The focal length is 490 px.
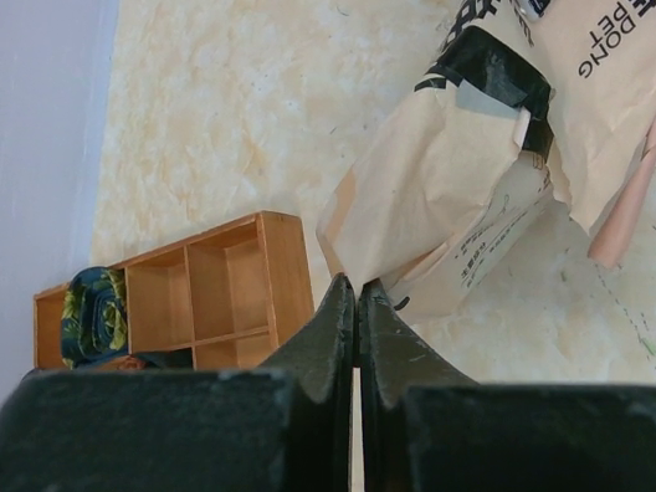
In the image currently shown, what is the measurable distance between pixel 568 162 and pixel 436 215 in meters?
0.086

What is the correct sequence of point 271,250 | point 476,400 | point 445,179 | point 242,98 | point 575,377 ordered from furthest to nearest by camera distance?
1. point 242,98
2. point 271,250
3. point 575,377
4. point 445,179
5. point 476,400

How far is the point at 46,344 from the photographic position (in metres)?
0.543

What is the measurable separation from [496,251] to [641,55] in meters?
0.105

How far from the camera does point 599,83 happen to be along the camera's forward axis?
19.0 centimetres

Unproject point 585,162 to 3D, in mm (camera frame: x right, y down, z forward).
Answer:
(107, -35, 192)

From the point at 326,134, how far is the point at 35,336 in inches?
15.66

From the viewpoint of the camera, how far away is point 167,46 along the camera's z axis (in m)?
0.536

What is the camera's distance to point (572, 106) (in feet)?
0.619

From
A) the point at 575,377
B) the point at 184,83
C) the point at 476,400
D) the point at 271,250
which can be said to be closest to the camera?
the point at 476,400

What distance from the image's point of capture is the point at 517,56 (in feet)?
0.475

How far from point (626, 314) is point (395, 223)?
206 millimetres

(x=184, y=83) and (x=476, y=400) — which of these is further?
(x=184, y=83)

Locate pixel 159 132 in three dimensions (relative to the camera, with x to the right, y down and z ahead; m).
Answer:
(-0.182, -0.123, 0.530)

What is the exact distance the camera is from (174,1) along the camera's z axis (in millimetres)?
535

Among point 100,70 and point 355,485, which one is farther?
point 100,70

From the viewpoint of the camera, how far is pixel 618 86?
0.627ft

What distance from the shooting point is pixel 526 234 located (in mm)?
302

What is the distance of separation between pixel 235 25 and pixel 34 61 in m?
0.257

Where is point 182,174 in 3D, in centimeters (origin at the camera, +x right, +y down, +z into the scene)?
(-14.9, -7.3, 50.3)

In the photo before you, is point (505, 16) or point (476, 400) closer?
point (476, 400)

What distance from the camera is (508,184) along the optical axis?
16.2 centimetres

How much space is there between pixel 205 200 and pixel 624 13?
0.381 metres
